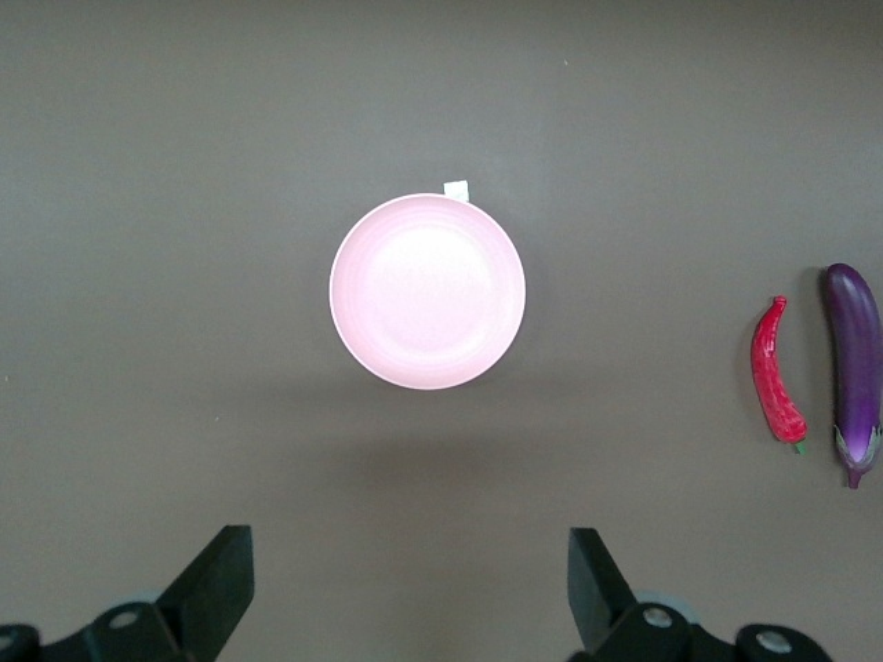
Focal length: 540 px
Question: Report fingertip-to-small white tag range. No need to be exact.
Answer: 18 inches from the fingertips.

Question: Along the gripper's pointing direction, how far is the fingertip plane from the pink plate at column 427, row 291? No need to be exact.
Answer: About 16 inches along the axis.

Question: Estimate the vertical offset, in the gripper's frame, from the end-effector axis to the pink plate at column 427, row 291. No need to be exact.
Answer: Go 3 inches up.

